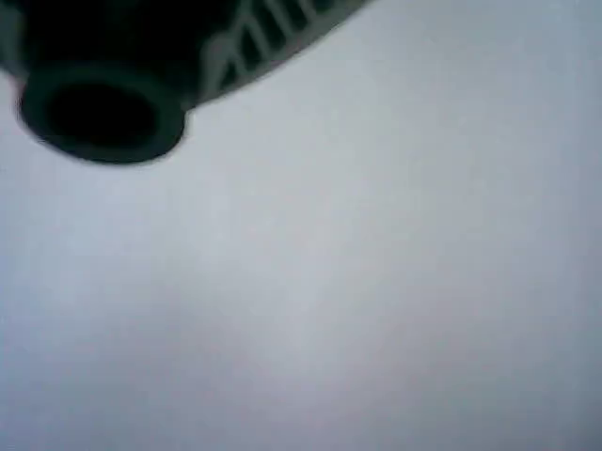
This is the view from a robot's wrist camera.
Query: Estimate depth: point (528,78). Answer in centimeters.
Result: 16.8
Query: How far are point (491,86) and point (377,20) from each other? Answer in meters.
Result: 0.052
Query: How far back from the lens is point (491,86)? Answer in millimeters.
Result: 169
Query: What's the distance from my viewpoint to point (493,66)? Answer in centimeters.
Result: 16.7
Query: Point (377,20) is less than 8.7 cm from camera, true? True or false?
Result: false
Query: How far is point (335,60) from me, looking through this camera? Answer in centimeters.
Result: 16.9
